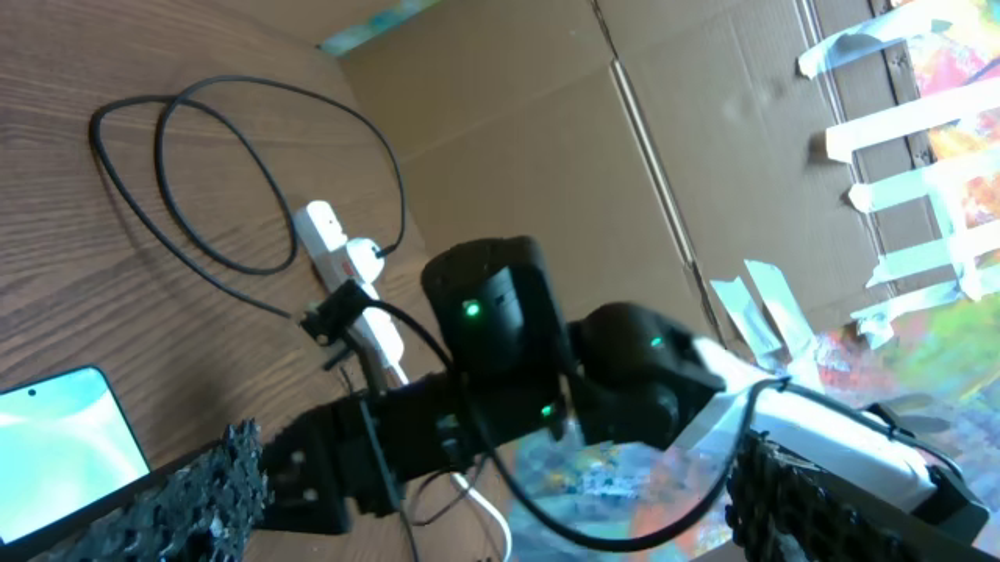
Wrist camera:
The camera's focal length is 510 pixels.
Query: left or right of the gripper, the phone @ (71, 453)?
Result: Left
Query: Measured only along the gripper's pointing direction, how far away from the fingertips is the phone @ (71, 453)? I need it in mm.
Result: 120 mm
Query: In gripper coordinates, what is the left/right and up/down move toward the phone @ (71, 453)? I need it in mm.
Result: 219 mm to the left, 119 mm down
